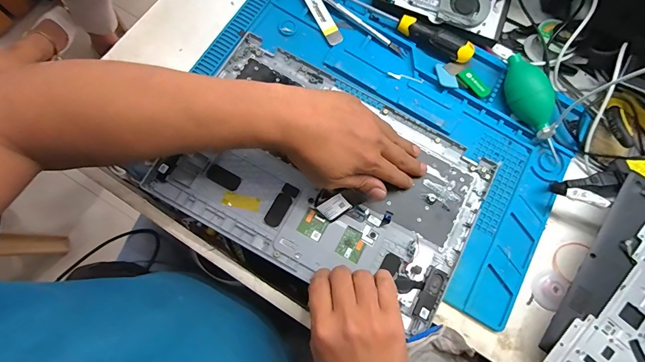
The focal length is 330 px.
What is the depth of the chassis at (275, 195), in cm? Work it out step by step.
Edge pixels: (148, 168), (430, 325)
Physical size ≈ 38.7 cm
Size in the image = √((430 − 148)² + (325 − 168)²) = 323 px
Distance = focal length × physical size / size in the image = 330 × 38.7 / 323 = 39.5 cm
